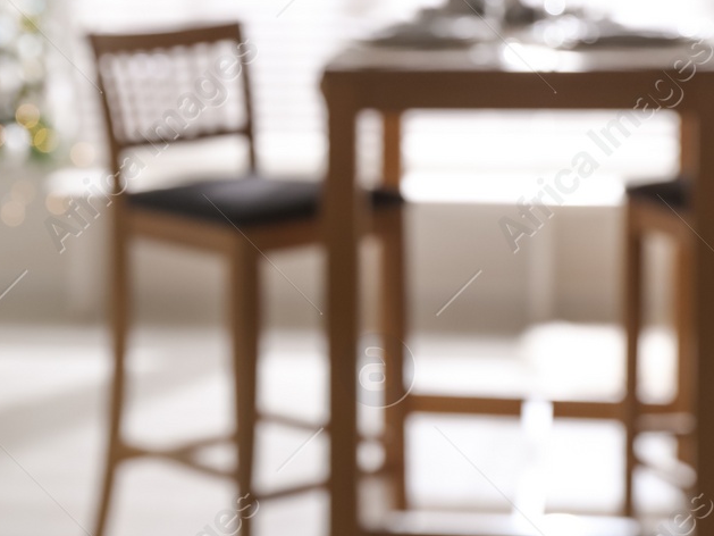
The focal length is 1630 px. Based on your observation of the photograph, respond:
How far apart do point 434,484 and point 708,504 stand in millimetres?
943

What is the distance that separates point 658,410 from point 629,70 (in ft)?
2.77

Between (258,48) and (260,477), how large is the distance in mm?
1877

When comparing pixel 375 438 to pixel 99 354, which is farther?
pixel 99 354

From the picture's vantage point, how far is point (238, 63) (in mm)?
3039

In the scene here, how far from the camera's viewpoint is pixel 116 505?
3345 millimetres

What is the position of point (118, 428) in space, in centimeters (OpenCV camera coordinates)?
(-43, 29, 292)

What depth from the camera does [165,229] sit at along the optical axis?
2.80 m

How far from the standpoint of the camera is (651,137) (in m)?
5.05

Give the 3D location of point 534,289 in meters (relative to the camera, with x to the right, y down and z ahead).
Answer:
(0.52, 0.06, 4.96)

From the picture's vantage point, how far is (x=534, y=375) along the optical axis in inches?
174

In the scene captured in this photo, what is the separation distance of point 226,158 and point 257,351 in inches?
97.2

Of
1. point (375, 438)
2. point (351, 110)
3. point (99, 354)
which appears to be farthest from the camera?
point (99, 354)

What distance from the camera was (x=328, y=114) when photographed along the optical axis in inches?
100.0

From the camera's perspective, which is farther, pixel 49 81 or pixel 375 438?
pixel 49 81

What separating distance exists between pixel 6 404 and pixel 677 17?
1.88 m

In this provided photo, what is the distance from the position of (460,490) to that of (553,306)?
163cm

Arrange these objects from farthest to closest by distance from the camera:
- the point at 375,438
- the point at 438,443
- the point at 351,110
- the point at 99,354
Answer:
the point at 99,354
the point at 438,443
the point at 375,438
the point at 351,110

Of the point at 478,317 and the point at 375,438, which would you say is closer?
the point at 375,438

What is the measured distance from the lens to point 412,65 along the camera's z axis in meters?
2.56

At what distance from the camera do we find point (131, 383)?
13.9ft

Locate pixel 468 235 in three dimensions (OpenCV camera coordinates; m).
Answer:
(0.33, -0.10, 5.01)

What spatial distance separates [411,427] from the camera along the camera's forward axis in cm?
395
